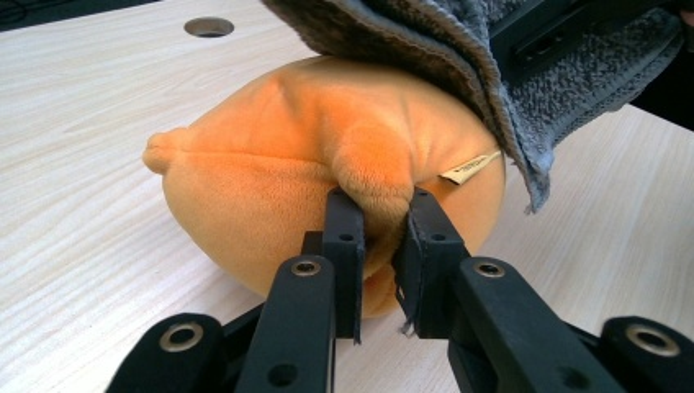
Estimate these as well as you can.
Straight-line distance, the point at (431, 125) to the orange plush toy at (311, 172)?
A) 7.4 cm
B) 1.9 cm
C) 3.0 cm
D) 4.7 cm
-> D) 4.7 cm
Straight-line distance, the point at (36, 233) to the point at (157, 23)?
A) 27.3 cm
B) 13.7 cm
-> A) 27.3 cm
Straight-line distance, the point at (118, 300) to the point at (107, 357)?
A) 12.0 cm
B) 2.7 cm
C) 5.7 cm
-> B) 2.7 cm
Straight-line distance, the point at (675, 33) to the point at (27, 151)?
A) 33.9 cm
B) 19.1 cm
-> A) 33.9 cm
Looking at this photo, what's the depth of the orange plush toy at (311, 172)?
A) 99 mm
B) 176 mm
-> A) 99 mm
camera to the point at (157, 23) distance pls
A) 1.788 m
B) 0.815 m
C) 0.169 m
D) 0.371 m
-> D) 0.371 m
